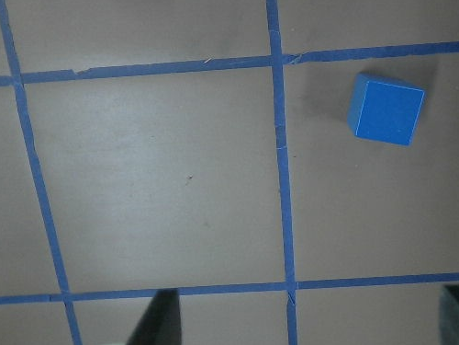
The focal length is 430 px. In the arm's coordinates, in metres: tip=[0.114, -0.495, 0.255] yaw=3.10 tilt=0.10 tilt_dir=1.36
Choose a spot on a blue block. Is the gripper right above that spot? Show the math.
Blue block: pixel (385, 109)
Where the gripper would land: (292, 145)
Offset right in the picture ≈ 0.075 m
Offset up in the picture ≈ 0.040 m
Picture right, in the arm's axes = (cos(yaw), sin(yaw)) = (cos(3.10), sin(3.10)) = (-0.999, 0.042)
Picture up, in the arm's axes = (-sin(yaw), cos(yaw)) = (-0.042, -0.999)
Move = offset right × picture right + offset up × picture up = 0.075 × (-0.999, 0.042) + 0.040 × (-0.042, -0.999) = (-0.077, -0.037) m
New position = tip + move = (0.114, -0.495) + (-0.077, -0.037) = (0.037, -0.532) m
Length of the move = √((-0.077)² + (-0.037)²) = 0.085 m
Lined up (within 0.02 m)? 0.085 ≥ 0.02, so no
